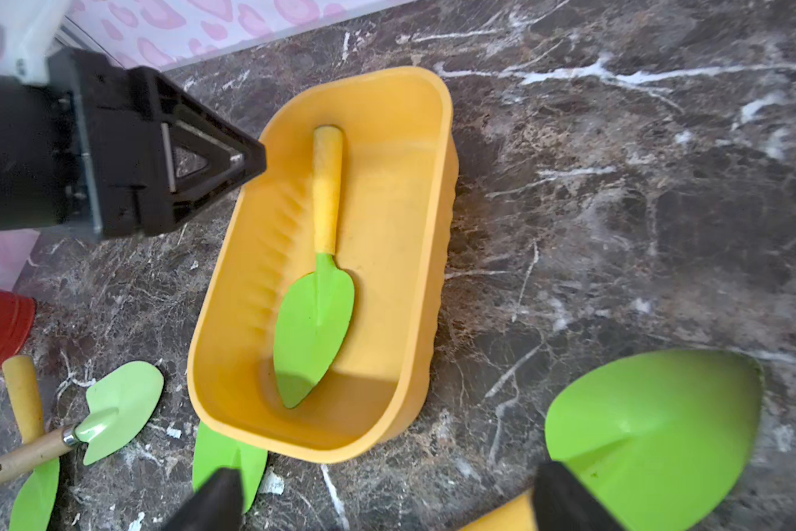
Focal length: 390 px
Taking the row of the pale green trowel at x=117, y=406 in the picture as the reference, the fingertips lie below it.
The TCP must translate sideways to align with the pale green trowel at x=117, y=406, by 9.8 inches to the left.
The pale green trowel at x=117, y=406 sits 14.4 inches from the camera.
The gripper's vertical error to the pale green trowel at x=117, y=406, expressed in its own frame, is 7.3 inches down.
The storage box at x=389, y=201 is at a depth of 12.5 inches.
